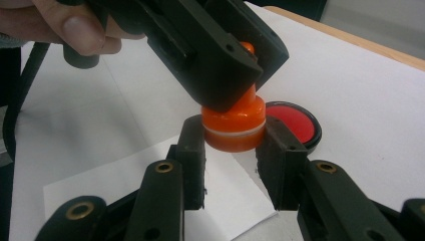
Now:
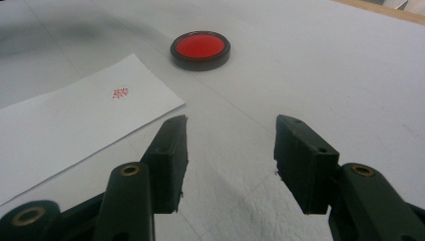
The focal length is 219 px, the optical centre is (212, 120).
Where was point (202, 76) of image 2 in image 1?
hidden
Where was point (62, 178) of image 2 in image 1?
out of view
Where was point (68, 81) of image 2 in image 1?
[134, 149]
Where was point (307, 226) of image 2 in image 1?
out of view
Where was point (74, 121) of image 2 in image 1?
hidden
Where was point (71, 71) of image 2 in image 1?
[136, 134]
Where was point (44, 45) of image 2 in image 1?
[107, 92]
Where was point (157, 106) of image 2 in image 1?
[243, 210]
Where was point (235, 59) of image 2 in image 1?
[325, 146]
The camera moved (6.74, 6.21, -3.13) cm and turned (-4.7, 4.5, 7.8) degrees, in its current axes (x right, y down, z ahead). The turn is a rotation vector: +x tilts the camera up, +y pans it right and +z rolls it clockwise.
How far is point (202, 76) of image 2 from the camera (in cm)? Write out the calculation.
In image 1: hidden, so can't triangulate
Estimated depth ≈ 22.8 cm
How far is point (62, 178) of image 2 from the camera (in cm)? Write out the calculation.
In image 1: out of view, so can't triangulate
Estimated depth ≈ 15.2 cm
